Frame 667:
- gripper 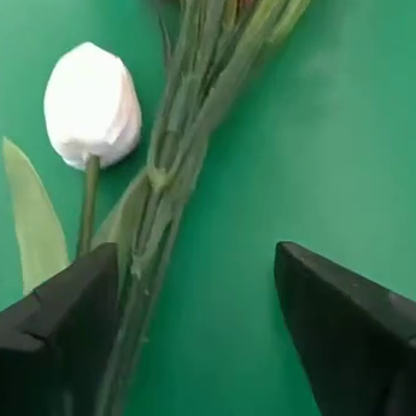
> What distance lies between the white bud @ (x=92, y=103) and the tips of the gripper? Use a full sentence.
The distance from the fingertips to the white bud @ (x=92, y=103) is 6.4 centimeters.
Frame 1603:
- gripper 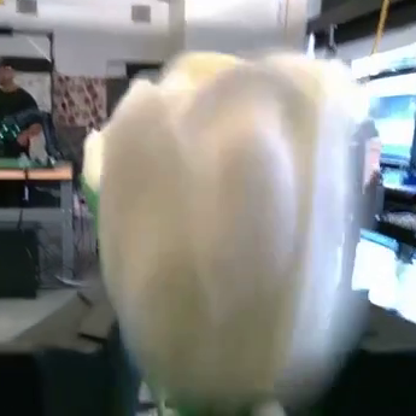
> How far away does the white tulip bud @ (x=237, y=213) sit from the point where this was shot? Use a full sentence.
The camera sees the white tulip bud @ (x=237, y=213) at a depth of 6.3 centimeters.
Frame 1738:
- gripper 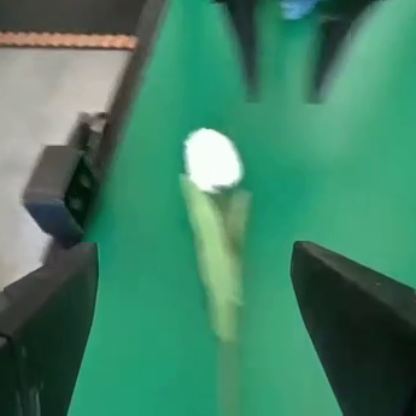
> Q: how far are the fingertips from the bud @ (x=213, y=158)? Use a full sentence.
The separation between the fingertips and the bud @ (x=213, y=158) measures 17.3 centimeters.
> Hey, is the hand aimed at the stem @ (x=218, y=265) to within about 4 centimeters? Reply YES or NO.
NO
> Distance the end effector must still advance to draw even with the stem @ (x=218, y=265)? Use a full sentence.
Moving straight along its axis, the tool tip reaches the level of the stem @ (x=218, y=265) after 12.3 centimeters.
